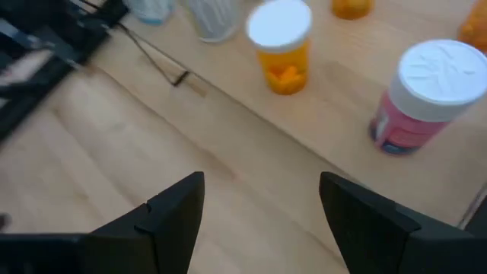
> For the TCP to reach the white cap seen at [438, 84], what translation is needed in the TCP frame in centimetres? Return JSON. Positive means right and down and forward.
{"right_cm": 8.3, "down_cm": -3.9, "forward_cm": 2.2}
